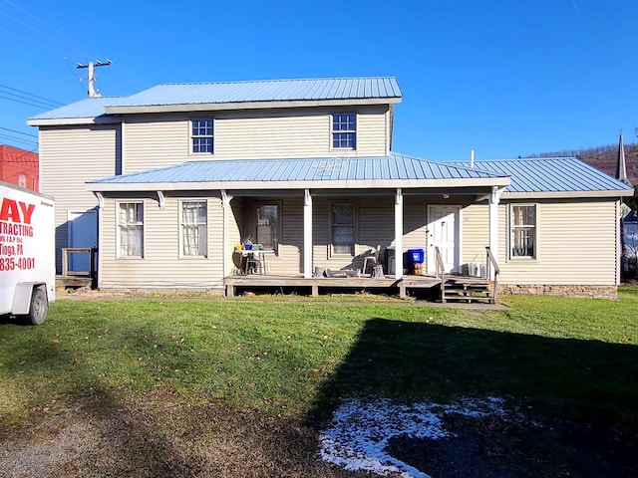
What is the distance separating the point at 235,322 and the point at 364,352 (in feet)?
10.0

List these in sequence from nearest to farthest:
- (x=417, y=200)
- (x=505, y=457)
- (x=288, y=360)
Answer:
1. (x=505, y=457)
2. (x=288, y=360)
3. (x=417, y=200)

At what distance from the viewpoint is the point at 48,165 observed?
16.6m

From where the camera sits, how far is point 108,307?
10391mm

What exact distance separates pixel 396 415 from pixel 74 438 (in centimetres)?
295

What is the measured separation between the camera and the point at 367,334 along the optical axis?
309 inches

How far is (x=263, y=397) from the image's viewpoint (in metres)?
4.88

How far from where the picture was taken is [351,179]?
12.4 meters

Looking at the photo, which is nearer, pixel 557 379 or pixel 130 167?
pixel 557 379

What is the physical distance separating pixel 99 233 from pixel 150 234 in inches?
61.7

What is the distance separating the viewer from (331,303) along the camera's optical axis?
1148 centimetres

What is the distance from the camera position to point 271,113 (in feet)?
50.0

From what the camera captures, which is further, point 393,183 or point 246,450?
point 393,183

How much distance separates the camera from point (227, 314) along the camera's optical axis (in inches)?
379

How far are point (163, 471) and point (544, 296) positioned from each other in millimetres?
12950

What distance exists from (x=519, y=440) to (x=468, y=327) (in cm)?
489

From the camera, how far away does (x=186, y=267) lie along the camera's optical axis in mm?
13320

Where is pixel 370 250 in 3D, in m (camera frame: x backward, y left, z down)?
(-14.48, -1.66, 0.37)

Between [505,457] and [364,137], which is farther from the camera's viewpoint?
[364,137]

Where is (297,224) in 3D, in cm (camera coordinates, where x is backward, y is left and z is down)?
(-1472, 70, -48)

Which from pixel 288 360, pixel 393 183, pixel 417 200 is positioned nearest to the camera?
pixel 288 360

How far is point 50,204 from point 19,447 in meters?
6.54

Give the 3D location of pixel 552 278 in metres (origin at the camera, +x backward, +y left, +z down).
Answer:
(-13.87, -7.24, 1.22)
